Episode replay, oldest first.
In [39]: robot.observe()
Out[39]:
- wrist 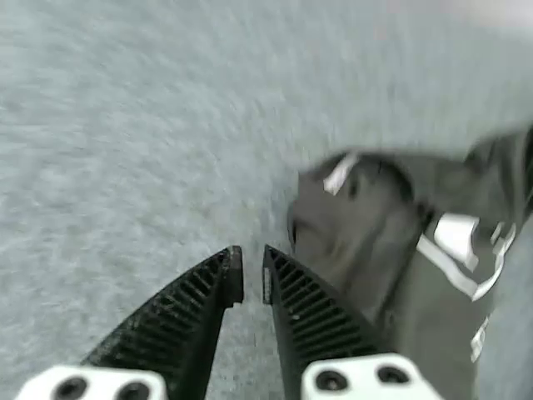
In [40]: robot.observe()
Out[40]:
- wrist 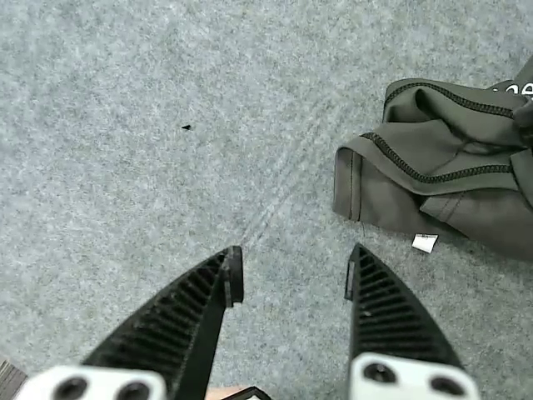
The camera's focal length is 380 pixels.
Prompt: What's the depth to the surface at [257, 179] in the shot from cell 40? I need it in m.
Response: 0.273 m

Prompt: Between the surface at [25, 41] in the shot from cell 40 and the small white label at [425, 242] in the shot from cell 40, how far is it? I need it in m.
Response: 0.326 m

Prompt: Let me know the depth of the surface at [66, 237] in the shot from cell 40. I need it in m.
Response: 0.280 m

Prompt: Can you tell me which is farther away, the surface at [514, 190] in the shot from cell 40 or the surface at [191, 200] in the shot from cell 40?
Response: the surface at [191, 200] in the shot from cell 40

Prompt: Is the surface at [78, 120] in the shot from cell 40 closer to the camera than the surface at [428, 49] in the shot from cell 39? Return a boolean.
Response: true

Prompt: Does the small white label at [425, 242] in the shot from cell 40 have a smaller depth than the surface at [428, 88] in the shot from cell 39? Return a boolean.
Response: true

